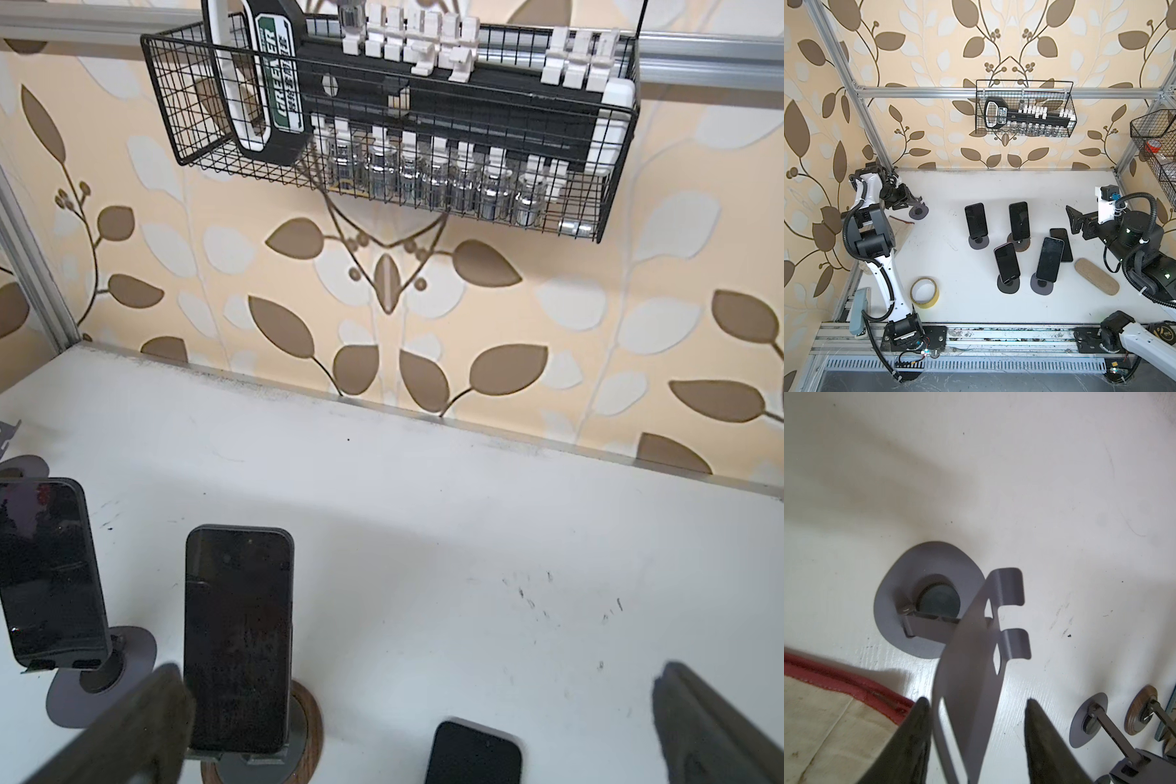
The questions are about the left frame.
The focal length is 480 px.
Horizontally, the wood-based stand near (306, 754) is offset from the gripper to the left.
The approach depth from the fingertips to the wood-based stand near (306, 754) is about 16.2 centimetres.
